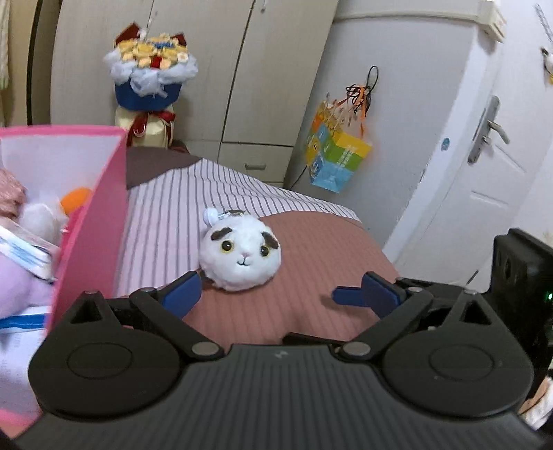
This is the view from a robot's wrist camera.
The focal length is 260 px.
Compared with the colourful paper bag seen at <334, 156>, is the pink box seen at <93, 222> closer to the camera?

Yes

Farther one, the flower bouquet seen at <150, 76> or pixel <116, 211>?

The flower bouquet seen at <150, 76>

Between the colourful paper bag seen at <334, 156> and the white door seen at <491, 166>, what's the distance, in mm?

558 mm

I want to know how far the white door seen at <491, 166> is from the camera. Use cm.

63.5 cm

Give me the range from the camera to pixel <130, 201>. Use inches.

12.0 in

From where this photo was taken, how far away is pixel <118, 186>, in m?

0.222 m

